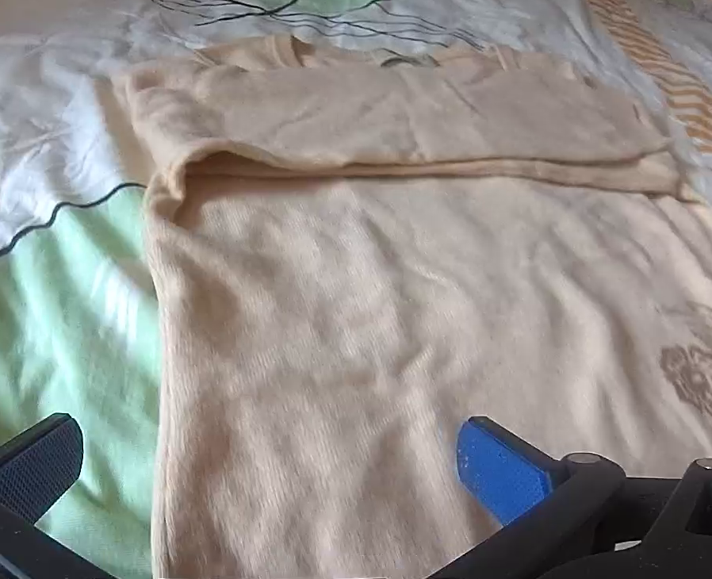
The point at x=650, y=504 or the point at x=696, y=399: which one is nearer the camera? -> the point at x=650, y=504
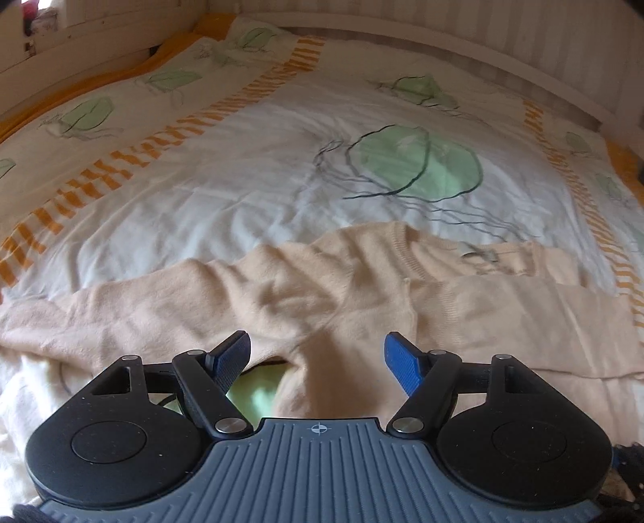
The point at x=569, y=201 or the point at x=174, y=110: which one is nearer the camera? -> the point at x=569, y=201
